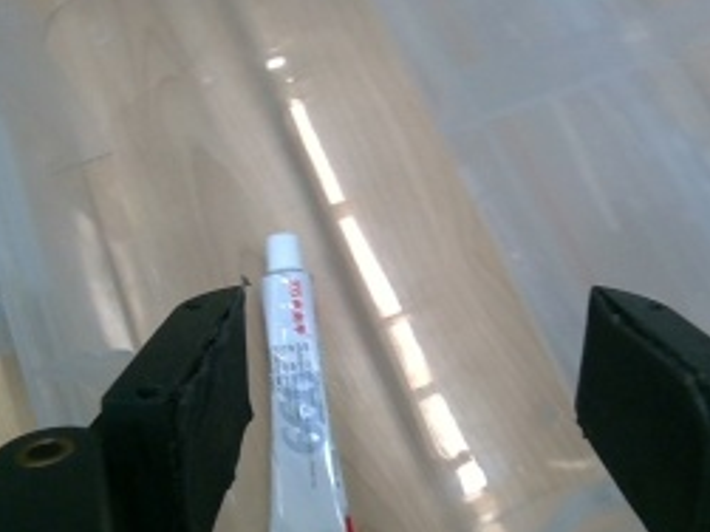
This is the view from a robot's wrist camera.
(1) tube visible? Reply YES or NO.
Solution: YES.
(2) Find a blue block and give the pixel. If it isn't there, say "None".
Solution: None
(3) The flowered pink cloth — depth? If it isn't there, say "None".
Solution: None
